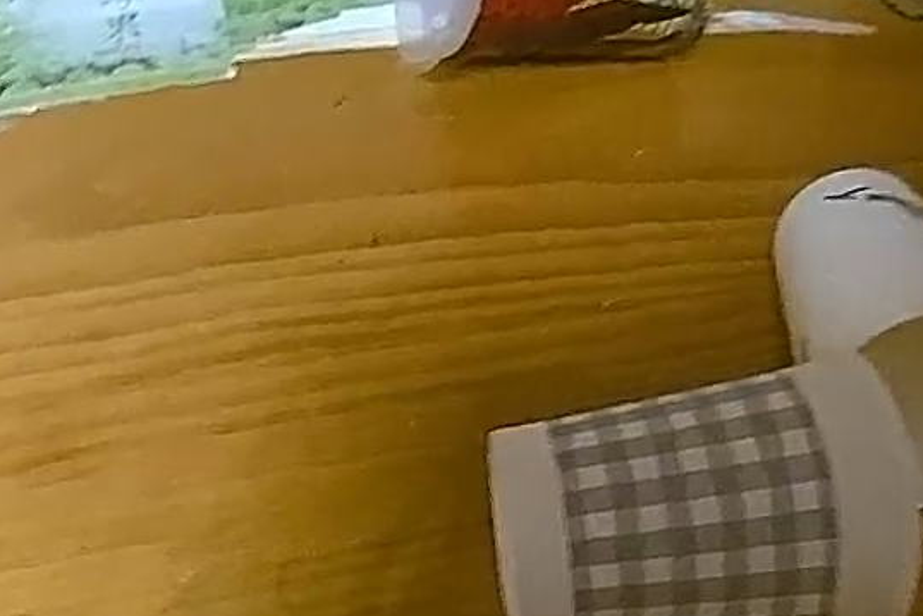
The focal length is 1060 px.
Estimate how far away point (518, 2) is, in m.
0.355
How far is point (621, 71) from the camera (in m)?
0.411
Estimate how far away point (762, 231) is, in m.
0.354
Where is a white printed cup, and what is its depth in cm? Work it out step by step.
Pixel: (738, 517)
Edge pixels: (496, 541), (917, 498)
Apparent size = √((917 − 496)² + (541 − 498)²) = 423 px
True size ≈ 8.6 cm
Depth = focal length × true size / apparent size = 1060 × 8.6 / 423 = 21.6 cm
